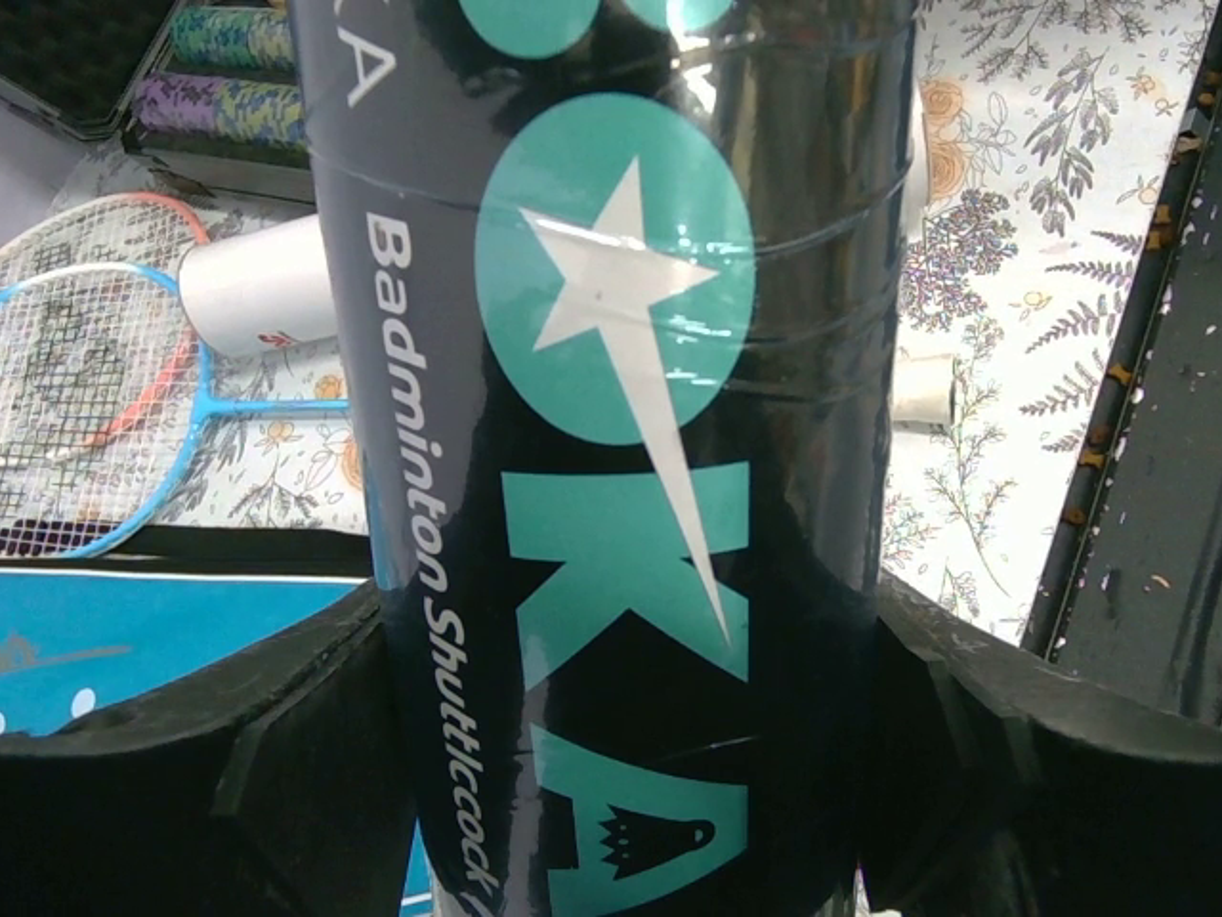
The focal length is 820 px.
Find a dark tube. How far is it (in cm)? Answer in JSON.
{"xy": [608, 170], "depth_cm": 6.5}
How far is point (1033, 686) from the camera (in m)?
0.083
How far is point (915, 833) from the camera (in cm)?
9.4
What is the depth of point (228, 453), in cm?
47.8
